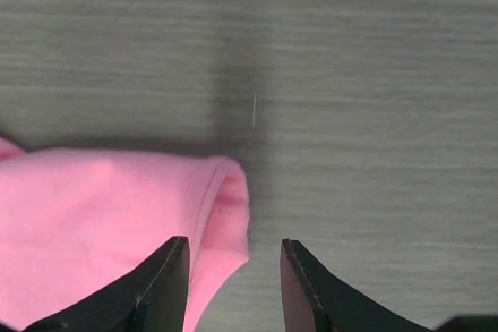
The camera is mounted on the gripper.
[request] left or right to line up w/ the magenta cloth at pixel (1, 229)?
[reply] left
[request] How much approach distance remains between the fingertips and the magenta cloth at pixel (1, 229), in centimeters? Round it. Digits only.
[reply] 5
